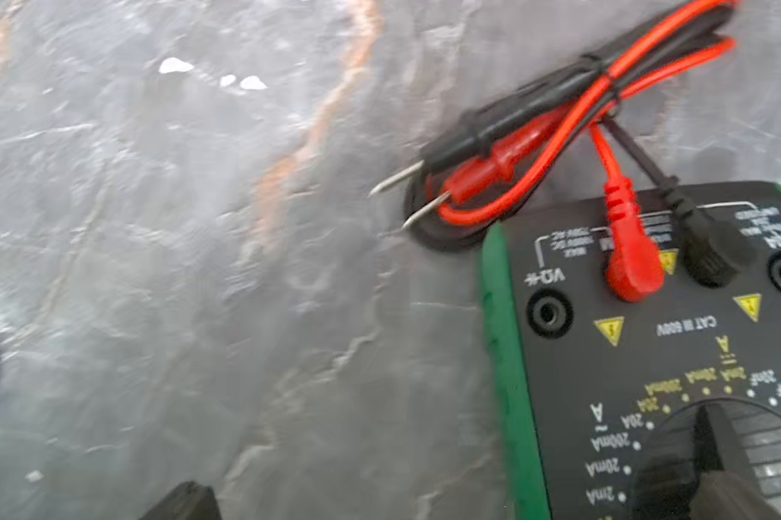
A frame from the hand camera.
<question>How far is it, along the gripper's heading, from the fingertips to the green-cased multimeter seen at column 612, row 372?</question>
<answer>0.016 meters</answer>
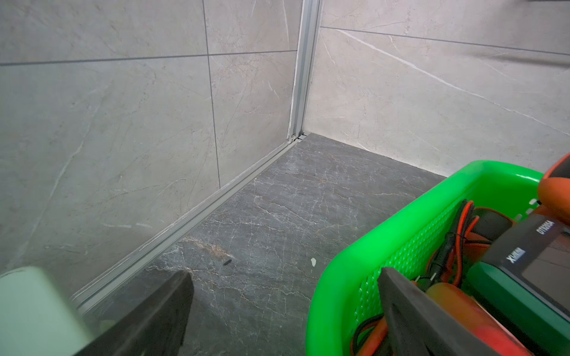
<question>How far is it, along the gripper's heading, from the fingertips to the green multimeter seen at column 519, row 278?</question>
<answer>0.020 meters</answer>
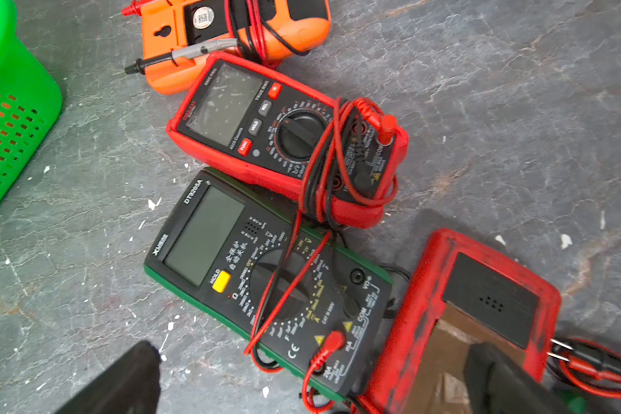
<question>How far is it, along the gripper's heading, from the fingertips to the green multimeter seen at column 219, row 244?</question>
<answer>0.120 meters</answer>
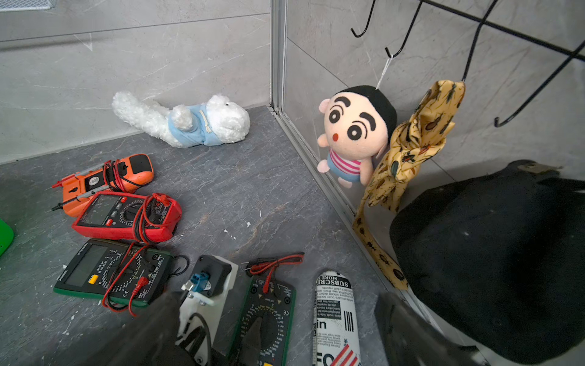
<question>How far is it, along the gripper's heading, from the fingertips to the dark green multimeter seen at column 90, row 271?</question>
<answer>0.175 meters</answer>
